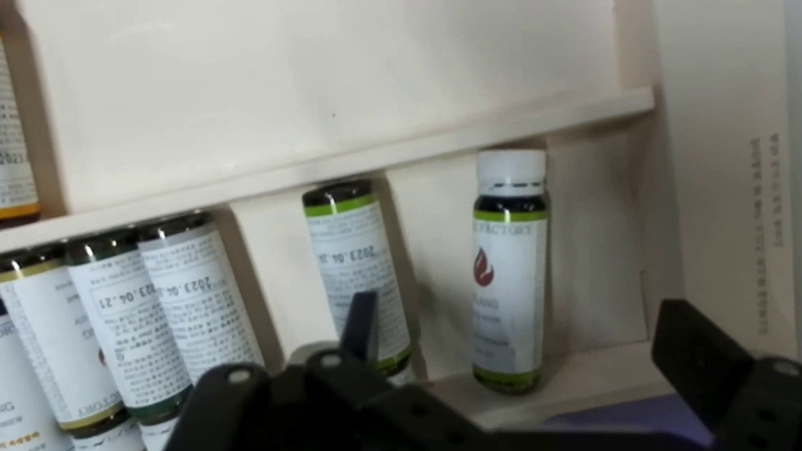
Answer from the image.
I'd like the real length of the bottle seen at [512, 208], please. Answer in centimeters. Round it. Leave out the unit. 8
In this picture, how far from the camera is the bottle seen at [512, 208]? Answer in centimeters. Round it. Leave out the unit. 16
Could a parallel gripper set to 1 cm close around the bottle seen at [512, 208]? Answer yes or no. No
